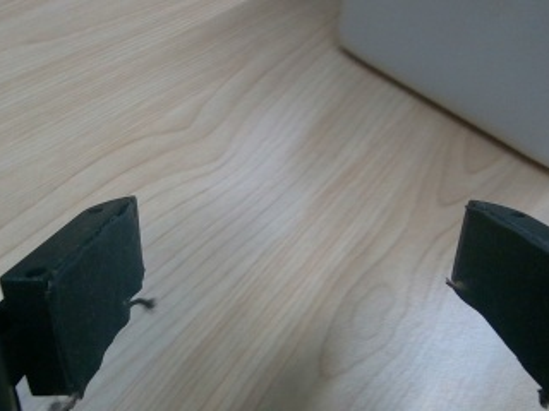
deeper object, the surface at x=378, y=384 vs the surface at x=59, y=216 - The surface at x=59, y=216.
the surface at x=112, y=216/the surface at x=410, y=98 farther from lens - The surface at x=410, y=98.
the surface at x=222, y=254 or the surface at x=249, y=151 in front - The surface at x=222, y=254.
